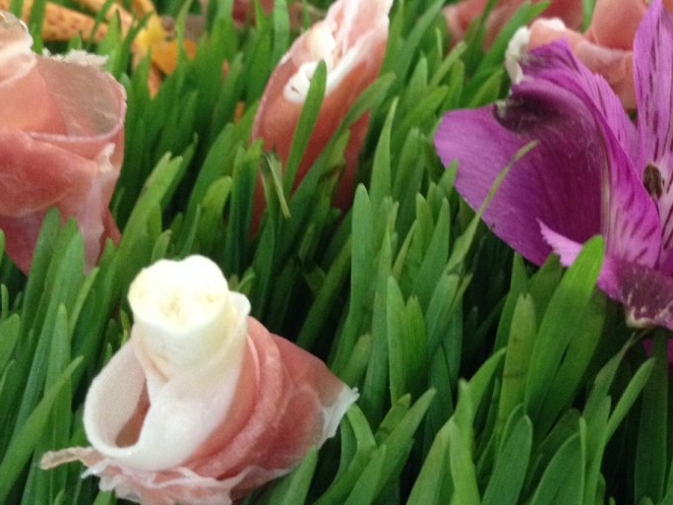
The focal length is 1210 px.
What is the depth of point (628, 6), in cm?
22.7
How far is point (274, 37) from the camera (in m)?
0.254
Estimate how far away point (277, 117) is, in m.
0.209
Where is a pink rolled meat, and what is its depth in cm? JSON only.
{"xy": [202, 395], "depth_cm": 14.9}
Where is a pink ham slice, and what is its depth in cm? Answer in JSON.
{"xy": [343, 77], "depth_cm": 20.5}
